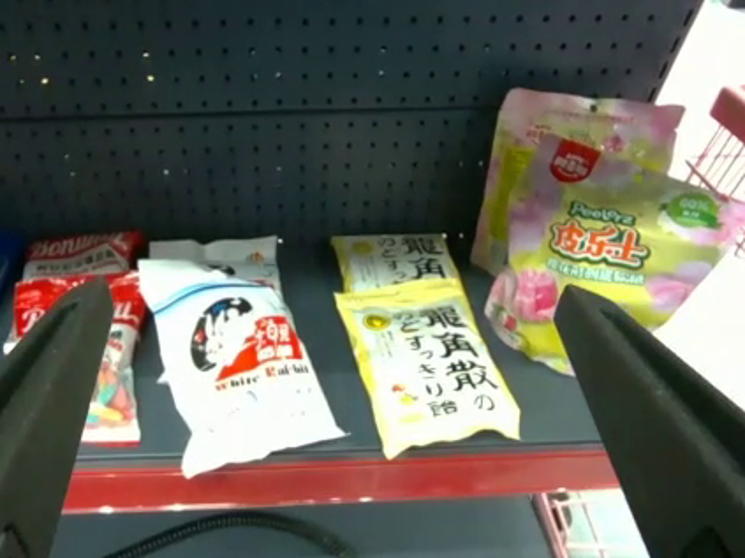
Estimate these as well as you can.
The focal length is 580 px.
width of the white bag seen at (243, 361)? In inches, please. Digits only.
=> 4.6
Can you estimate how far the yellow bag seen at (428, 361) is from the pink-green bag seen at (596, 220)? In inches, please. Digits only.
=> 6.9
